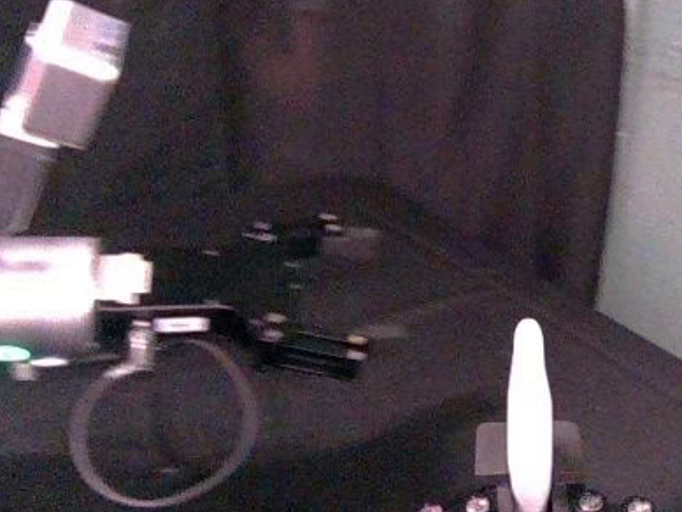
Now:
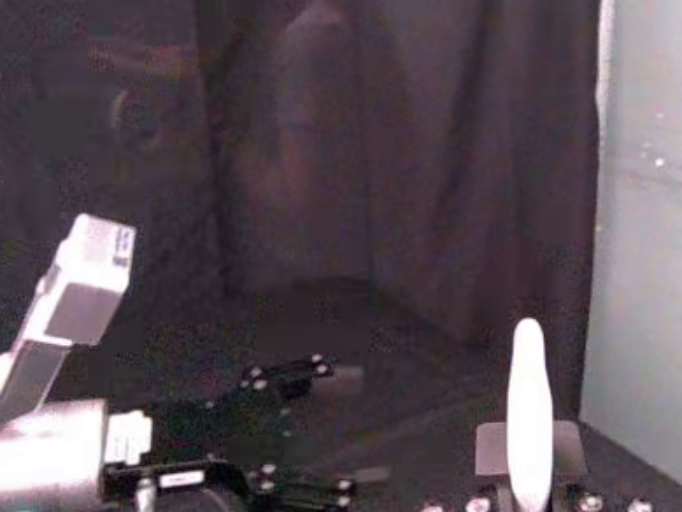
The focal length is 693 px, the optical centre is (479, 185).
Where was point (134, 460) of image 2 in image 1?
[128, 299]
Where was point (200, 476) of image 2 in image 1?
[202, 323]
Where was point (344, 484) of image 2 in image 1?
[358, 339]
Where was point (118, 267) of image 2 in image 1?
[101, 54]
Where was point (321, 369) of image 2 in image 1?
[332, 227]
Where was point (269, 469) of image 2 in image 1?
[275, 318]
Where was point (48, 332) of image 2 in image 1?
[26, 127]
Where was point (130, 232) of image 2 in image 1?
[114, 23]
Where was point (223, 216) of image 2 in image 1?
[230, 105]
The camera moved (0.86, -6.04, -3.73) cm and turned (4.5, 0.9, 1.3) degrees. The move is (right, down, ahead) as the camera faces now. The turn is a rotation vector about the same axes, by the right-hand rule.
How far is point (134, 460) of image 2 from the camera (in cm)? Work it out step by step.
Same point in image 1: (128, 299)
Lens distortion: small
With the camera's turn undone = (128, 299) rotated by (-4.5, -0.9, -1.3) degrees = (112, 365)
Disparity in y = 365 - 460 = -95 px
Pixels from centre = 365 - 185 = 180 px
Depth = (focal length · move down - pixels from centre · move ahead) / disparity = (693 · (-6.04) - 180 · (-3.73)) / (-95) = (-4185.72 - (-671.4)) / (-95) = -3514.32 / (-95) = 37.0 cm
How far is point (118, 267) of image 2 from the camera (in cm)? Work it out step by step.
Same point in image 1: (101, 54)
Lens distortion: small
With the camera's turn undone = (101, 54) rotated by (-4.5, -0.9, -1.3) degrees = (89, 117)
Disparity in y = 117 - 267 = -150 px
Pixels from centre = 117 - 185 = -68 px
Depth = (focal length · move down - pixels from centre · move ahead) / disparity = (693 · (-6.04) - (-68) · (-3.73)) / (-150) = (-4185.72 - 253.64) / (-150) = -4439.36 / (-150) = 29.6 cm
